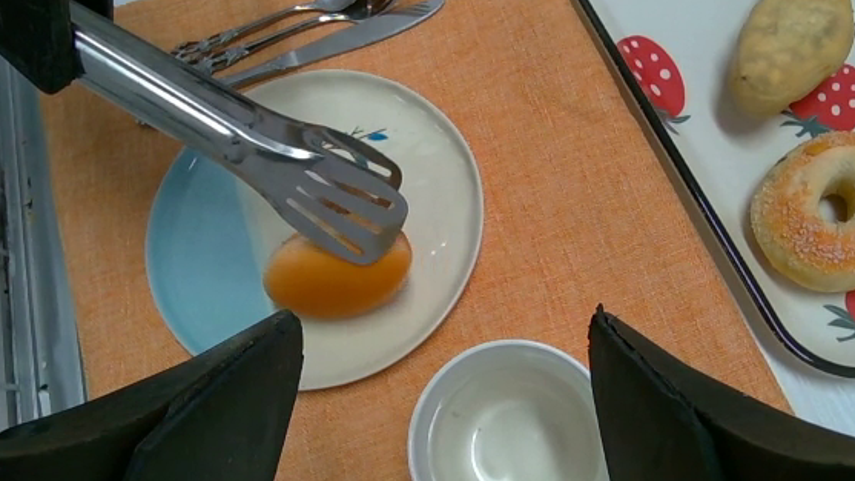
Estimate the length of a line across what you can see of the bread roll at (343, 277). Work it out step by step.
Real span ≈ 7.5 cm
Endpoints: (264, 280), (408, 276)
Span in pixels = √((408 - 264)² + (280 - 276)²) = 144 px
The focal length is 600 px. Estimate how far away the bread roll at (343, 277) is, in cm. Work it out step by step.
Depth = focal length × real span / span in pixels = 600 × 7.5 / 144 = 31.2 cm
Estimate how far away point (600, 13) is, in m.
0.413
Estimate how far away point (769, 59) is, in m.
0.343
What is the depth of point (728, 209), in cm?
35.8
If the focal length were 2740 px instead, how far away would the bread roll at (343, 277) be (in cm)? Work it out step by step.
Depth = focal length × real span / span in pixels = 2740 × 7.5 / 144 = 142.7 cm
